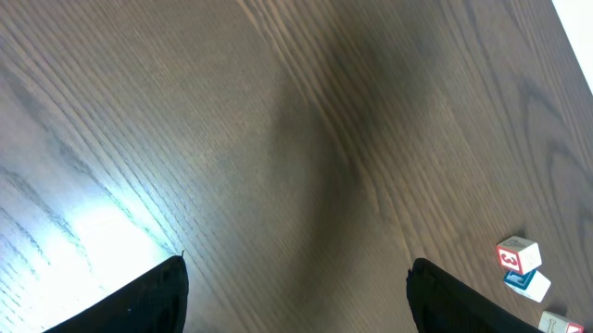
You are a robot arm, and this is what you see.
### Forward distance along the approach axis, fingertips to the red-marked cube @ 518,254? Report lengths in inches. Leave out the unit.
7.8

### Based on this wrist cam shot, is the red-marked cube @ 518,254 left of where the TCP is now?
nope

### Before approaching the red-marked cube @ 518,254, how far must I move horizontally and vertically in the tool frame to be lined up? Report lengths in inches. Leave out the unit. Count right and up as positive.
[10.1, -6.8]

